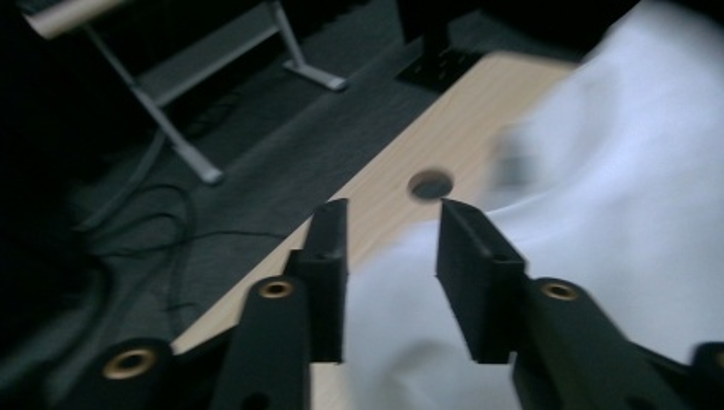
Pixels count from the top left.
<question>What's the depth of the surface at [352, 36] in this frame? Round it.</question>
<answer>Approximately 2.3 m.</answer>
<question>Which has more distance from the camera: the surface at [79, 361] or the surface at [340, 48]?</question>
<answer>Probably the surface at [340, 48].</answer>
<question>Estimate how far from the lens the surface at [364, 28] is. Round it.</question>
<answer>It's 2.3 m away.</answer>
<question>Distance from the surface at [79, 361] to the surface at [340, 48]? Round it.</question>
<answer>Roughly 2.0 m in a straight line.</answer>
<question>Based on this photo, what's the distance between the surface at [152, 275] and the surface at [352, 36]? Round it.</question>
<answer>It comes to 1.8 m.</answer>
